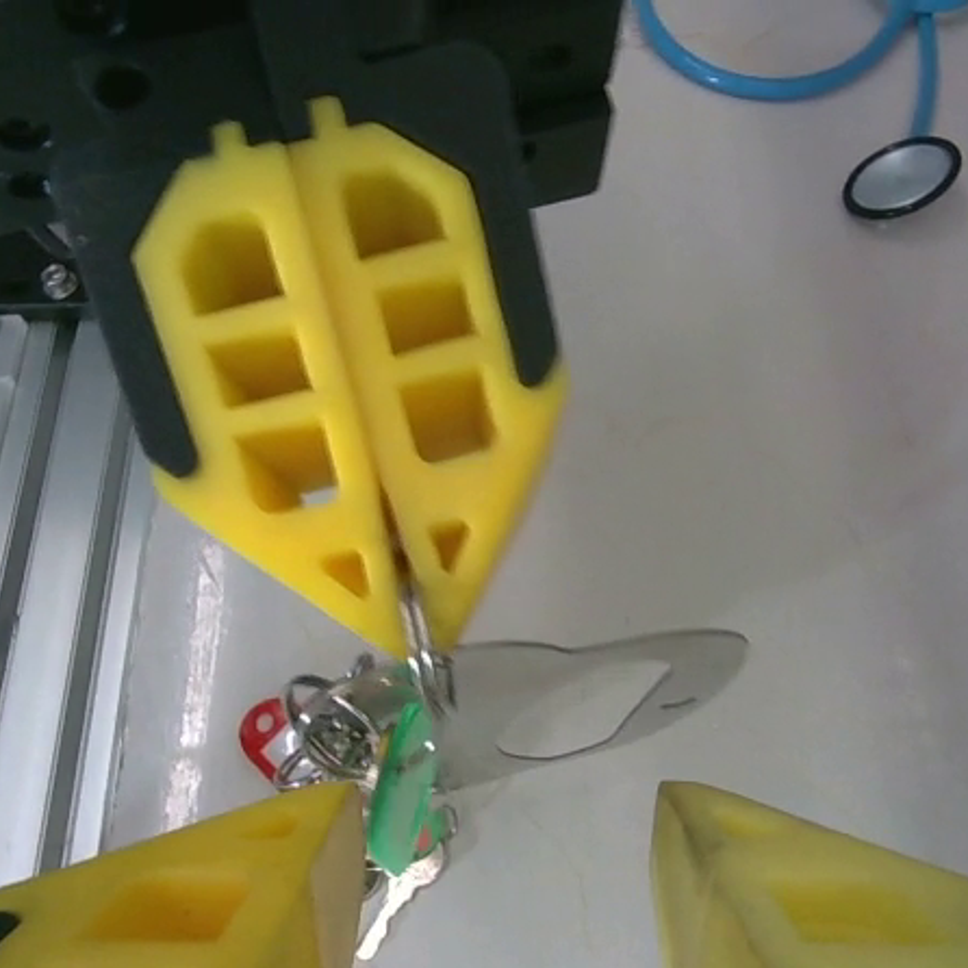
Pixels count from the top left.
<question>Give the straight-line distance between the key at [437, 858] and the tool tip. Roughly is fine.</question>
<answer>It's 0.18 m.</answer>
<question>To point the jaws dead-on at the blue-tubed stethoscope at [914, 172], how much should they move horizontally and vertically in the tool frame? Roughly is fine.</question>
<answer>Go 0.17 m to the right and 0.04 m up.</answer>
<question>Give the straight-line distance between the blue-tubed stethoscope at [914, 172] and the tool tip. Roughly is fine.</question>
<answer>It's 0.36 m.</answer>
